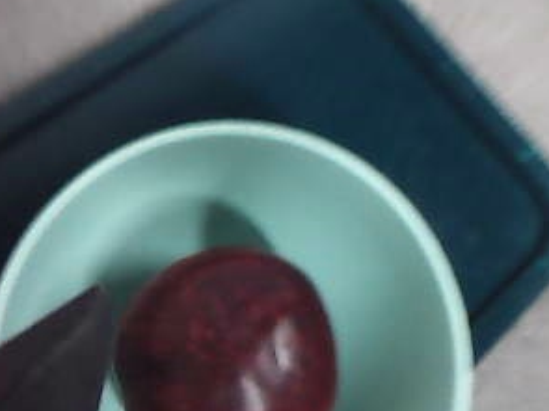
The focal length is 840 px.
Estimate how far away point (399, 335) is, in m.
0.25
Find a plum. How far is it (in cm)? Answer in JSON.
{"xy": [229, 367], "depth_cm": 20.4}
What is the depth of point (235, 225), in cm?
27.8
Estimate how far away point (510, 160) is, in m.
0.31
